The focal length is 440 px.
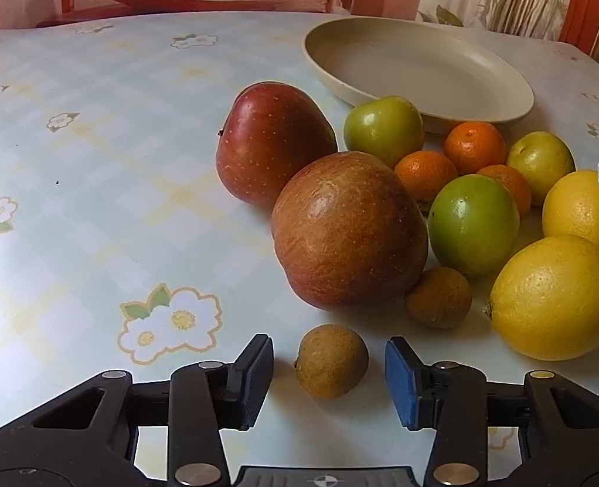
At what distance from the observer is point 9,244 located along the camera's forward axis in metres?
0.194

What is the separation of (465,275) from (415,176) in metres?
0.052

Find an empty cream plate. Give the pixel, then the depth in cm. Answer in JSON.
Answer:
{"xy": [418, 77], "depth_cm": 34.4}

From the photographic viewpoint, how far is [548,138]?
0.211 m

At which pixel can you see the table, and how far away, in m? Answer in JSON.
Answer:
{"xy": [43, 209], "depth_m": 0.212}

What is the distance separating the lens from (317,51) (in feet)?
1.118

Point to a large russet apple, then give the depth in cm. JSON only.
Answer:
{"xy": [349, 239], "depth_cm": 13.9}

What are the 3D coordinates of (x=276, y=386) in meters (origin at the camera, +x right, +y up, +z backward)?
(-0.009, -0.054, -0.161)

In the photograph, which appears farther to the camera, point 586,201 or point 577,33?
point 577,33

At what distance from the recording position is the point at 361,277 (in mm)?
144

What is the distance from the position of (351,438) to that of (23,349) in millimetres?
140

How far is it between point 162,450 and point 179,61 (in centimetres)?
31.0

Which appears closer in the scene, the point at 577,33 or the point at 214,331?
the point at 214,331

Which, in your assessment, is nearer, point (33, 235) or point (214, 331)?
point (214, 331)

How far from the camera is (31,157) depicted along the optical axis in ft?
0.792

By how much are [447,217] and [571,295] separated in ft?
0.199

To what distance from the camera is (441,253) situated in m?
0.182

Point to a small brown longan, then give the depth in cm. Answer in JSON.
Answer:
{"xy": [331, 361], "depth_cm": 13.8}

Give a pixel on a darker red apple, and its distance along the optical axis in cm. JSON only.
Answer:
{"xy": [274, 150], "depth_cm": 17.9}

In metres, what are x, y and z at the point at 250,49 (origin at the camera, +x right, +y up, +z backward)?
(-0.046, 0.174, -0.366)

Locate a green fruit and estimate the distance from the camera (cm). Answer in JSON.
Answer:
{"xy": [473, 224], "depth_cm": 16.8}

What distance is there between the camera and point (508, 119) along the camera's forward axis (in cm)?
26.5

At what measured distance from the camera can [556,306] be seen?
0.467ft
